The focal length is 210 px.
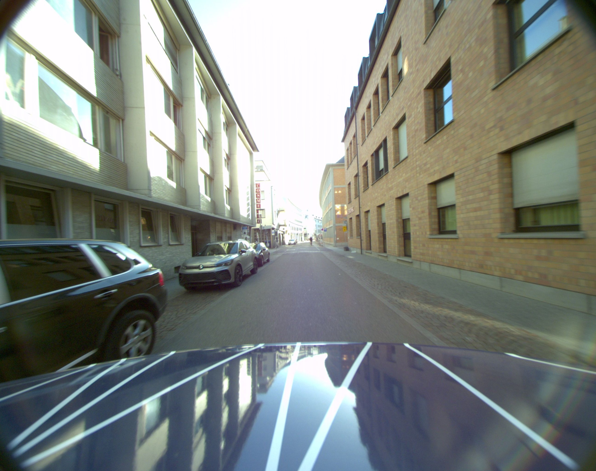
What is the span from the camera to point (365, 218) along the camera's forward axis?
17.2 m

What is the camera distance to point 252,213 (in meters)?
24.0

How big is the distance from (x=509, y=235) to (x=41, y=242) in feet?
36.8

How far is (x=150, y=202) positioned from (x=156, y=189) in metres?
0.95

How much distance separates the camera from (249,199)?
22.7 m

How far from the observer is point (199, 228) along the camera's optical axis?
13.6 metres

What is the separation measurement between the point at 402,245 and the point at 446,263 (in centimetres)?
393

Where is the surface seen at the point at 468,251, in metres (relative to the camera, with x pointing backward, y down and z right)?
(-6.22, 0.39, 5.04)

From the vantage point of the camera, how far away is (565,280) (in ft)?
12.9

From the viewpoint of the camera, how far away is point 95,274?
253 cm

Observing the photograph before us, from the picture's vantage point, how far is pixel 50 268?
6.99ft

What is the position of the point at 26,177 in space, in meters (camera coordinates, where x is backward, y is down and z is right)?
(-3.98, -1.15, -5.18)

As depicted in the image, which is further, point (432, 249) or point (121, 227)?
point (432, 249)

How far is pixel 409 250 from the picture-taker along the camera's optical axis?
36.4ft

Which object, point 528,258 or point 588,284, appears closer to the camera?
point 588,284

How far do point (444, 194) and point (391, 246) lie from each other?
15.7ft

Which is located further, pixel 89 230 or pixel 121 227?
pixel 121 227

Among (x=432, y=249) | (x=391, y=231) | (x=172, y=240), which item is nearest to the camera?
(x=432, y=249)

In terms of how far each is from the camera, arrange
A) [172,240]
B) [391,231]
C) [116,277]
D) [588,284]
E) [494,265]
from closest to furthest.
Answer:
[116,277] → [588,284] → [494,265] → [172,240] → [391,231]

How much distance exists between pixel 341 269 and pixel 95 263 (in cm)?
1020

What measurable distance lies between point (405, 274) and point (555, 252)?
546 centimetres

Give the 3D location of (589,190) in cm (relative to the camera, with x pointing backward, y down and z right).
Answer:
(-356, -80, 494)

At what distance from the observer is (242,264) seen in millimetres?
7887
